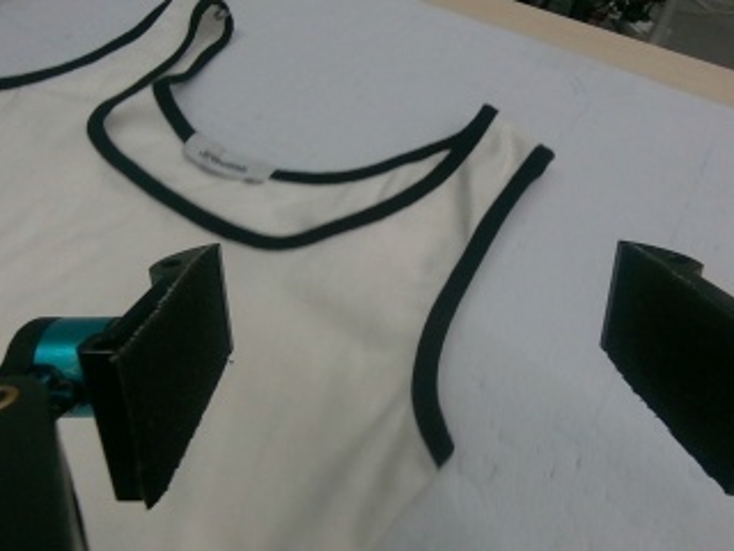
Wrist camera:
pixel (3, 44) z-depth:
33.6 centimetres
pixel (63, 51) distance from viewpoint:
33.1 centimetres
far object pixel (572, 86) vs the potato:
not found
